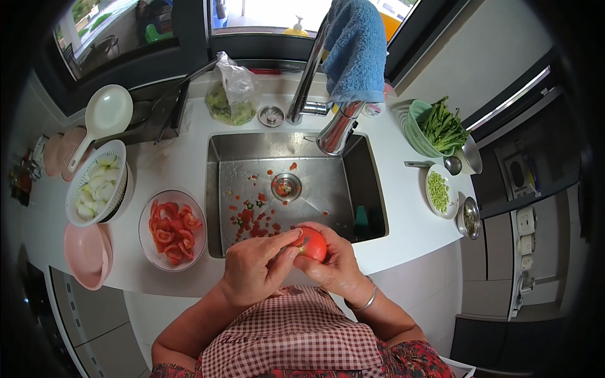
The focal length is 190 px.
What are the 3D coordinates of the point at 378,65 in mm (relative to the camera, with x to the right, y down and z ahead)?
(88, -144, 172)

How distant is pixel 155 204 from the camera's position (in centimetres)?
41.7

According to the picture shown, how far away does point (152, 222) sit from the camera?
41.8 cm

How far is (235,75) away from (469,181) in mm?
1183

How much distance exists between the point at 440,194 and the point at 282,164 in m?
0.702

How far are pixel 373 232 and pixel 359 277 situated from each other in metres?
0.431

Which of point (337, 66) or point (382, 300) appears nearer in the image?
point (337, 66)

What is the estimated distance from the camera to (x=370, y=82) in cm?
18.4

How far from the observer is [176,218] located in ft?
1.402

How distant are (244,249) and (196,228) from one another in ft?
0.830

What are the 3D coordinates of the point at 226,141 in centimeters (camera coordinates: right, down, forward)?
(-33.1, -23.0, 79.9)

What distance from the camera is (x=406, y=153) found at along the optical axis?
2.233 feet

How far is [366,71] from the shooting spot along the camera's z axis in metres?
0.177

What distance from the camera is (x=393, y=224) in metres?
0.576

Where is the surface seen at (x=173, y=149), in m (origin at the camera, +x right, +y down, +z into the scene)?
(-0.402, -0.139, 0.509)

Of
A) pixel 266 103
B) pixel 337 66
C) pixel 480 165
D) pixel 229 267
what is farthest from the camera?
pixel 480 165

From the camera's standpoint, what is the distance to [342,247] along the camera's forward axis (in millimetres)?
284

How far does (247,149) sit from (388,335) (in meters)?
0.821

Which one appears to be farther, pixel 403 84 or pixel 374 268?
pixel 403 84

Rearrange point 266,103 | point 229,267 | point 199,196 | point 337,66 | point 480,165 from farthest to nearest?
point 480,165
point 266,103
point 199,196
point 229,267
point 337,66

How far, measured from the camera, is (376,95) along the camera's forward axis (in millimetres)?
194

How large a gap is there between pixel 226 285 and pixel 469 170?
105.2 centimetres
